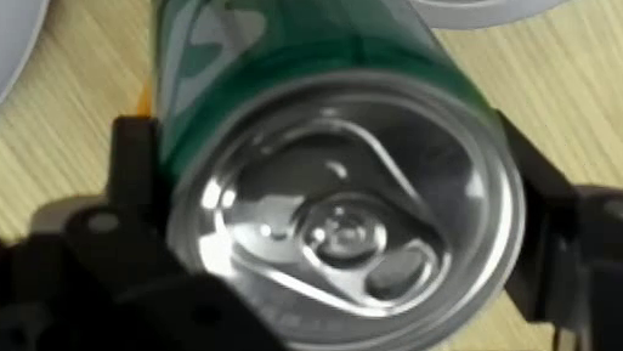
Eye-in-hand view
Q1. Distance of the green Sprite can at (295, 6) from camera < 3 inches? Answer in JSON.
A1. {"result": false}

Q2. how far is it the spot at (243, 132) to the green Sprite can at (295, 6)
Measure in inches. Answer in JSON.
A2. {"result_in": 1.1}

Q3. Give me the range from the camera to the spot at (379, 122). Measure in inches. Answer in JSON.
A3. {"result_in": 5.4}

